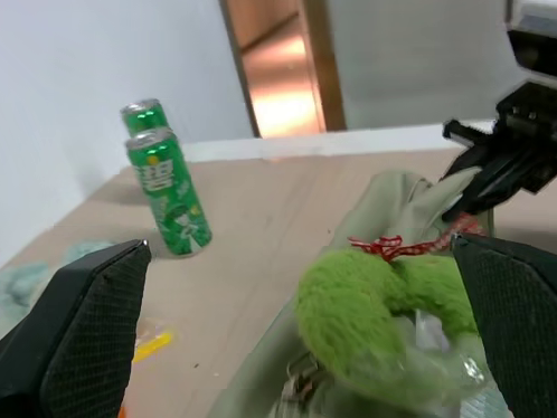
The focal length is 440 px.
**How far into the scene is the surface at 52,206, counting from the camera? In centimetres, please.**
68.5 cm

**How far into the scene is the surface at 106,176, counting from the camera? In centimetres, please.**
79.1 cm

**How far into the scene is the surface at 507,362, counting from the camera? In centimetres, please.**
8.2 cm

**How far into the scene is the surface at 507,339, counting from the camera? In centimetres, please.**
8.2 cm

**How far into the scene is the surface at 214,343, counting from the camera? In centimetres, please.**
39.3 cm

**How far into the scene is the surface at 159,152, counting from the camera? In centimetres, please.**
46.5 cm

